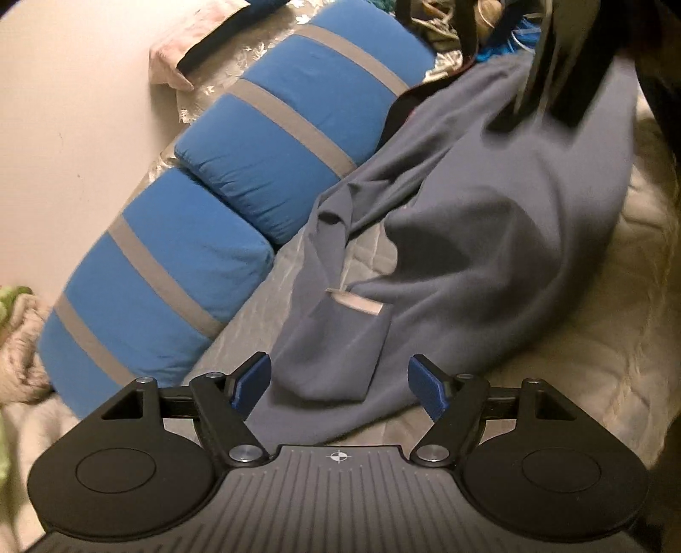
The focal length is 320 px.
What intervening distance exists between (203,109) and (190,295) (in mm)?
433

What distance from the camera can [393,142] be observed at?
496 millimetres

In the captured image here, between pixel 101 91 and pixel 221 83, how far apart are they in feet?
1.414

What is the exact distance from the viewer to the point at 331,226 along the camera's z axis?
44.2 centimetres

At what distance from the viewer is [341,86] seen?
0.542m

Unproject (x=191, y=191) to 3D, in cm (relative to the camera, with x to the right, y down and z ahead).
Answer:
(-28.4, -18.1, 54.6)

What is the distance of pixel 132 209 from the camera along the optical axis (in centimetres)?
50.8

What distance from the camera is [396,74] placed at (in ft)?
1.838

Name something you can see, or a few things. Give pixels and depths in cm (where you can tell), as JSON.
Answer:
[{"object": "pale quilted bed", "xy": [596, 340], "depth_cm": 15.0}, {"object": "grey-blue garment", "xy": [490, 238]}]

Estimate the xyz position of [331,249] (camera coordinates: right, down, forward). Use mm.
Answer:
(-10, -48, 424)

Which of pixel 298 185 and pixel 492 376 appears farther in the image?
pixel 298 185

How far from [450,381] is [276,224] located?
517 millimetres

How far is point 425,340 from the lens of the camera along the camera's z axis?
241mm

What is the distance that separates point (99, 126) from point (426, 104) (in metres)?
0.879

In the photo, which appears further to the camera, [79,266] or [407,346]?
[79,266]

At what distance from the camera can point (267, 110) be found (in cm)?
52.7

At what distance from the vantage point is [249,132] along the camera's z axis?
52.6 centimetres

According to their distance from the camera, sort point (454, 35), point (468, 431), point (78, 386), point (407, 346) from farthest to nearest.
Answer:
point (454, 35), point (78, 386), point (407, 346), point (468, 431)
